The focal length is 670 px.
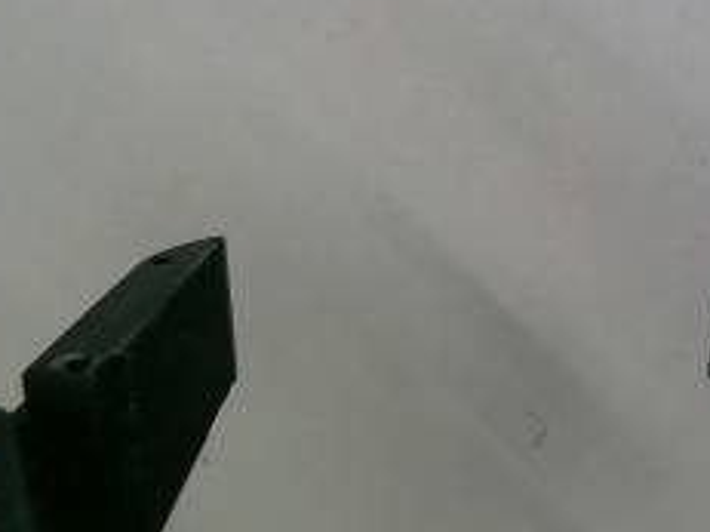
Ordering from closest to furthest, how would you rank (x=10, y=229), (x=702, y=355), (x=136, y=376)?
(x=136, y=376)
(x=702, y=355)
(x=10, y=229)

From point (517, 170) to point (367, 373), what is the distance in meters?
0.064

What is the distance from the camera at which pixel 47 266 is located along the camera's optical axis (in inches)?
7.60

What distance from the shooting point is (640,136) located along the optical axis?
15.9cm

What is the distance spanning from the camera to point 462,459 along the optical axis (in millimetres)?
164

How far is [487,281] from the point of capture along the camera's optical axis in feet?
0.543

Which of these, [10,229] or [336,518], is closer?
[336,518]

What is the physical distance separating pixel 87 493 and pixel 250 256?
4.40 inches

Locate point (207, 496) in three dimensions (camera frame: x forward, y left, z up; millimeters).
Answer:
(178, 37, -59)

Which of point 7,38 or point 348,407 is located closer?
point 348,407

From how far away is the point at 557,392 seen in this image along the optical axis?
16.0 cm

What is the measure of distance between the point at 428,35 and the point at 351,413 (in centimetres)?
10.0

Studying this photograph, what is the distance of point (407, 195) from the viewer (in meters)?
0.172

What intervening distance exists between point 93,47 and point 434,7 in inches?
3.88

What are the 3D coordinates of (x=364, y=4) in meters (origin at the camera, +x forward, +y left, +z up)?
(0.178, -0.003, 0.071)

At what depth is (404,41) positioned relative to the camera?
6.89 inches

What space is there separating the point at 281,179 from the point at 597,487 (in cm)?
11.0

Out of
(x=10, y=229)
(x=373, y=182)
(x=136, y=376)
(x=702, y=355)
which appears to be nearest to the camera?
(x=136, y=376)

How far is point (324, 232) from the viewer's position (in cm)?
17.6

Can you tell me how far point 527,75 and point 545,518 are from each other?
110 millimetres

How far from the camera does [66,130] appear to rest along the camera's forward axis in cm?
19.5

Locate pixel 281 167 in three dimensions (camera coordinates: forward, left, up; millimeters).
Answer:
(180, 19, 26)
